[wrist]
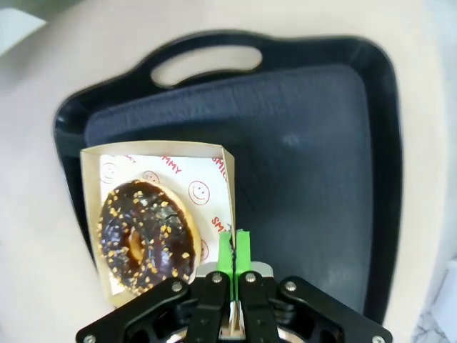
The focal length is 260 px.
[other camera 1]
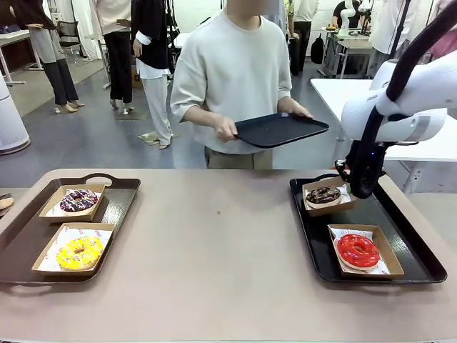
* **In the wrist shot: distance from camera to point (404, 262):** 22.9 centimeters.
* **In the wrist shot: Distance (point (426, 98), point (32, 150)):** 39.5 centimeters.
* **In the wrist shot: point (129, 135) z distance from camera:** 20.7 centimeters.
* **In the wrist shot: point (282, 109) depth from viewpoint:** 19.5 centimeters.
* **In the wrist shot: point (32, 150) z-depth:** 21.8 centimeters.
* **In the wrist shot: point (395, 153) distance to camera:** 17.7 centimeters.
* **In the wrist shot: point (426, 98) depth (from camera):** 18.5 centimeters.
